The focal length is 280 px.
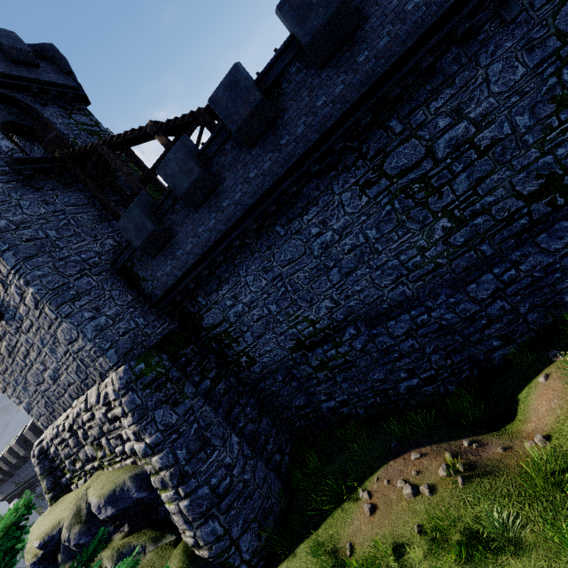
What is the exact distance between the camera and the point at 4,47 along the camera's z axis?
46.0 ft

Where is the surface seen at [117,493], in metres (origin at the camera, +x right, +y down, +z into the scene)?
(-6.14, 7.72, 10.48)

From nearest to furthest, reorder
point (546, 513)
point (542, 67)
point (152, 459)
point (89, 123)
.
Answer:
point (546, 513), point (542, 67), point (152, 459), point (89, 123)

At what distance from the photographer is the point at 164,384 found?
1057 cm

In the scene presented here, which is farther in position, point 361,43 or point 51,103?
point 51,103

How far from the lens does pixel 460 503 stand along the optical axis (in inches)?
246

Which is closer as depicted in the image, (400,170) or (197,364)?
(400,170)

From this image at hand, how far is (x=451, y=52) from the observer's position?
778cm

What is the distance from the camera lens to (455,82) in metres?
7.99

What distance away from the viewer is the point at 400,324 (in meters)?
10.5

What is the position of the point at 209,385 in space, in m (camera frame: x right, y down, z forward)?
(-3.22, 4.42, 12.34)

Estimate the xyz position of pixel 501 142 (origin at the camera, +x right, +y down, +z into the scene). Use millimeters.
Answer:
(6329, -4112, 8250)

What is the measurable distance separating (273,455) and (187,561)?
4.31m

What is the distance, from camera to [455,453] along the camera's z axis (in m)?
7.38

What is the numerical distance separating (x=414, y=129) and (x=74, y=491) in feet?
68.8

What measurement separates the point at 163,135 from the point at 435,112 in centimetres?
1011

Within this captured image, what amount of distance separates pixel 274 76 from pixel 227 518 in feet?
45.8

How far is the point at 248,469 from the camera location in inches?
405

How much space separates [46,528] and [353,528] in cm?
1342

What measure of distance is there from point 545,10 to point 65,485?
994 inches

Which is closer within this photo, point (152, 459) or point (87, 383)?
point (152, 459)

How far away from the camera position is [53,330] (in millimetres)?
11094

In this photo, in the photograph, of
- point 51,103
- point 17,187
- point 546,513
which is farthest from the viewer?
point 51,103
